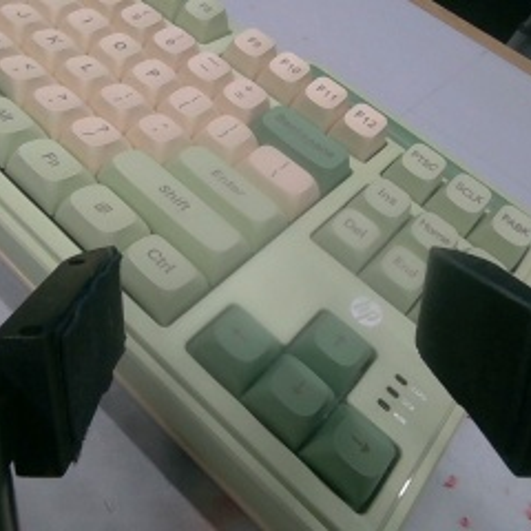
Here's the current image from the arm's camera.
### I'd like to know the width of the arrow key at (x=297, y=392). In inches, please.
0.7

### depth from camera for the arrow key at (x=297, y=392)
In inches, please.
4.6

